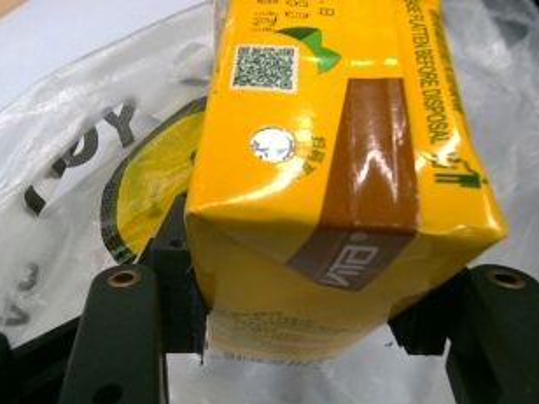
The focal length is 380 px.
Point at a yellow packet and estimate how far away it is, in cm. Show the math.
Position in the image: (343, 214)
Opposite edges: (193, 180), (485, 180)
Size in pixels = 485 - 193 = 292 px
True size ≈ 4.2 cm
Distance = focal length * true size / size in pixels = 380 * 4.2 / 292 = 5.5 cm
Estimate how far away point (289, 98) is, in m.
0.06
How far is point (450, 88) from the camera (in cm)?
6.2
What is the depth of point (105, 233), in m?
0.14
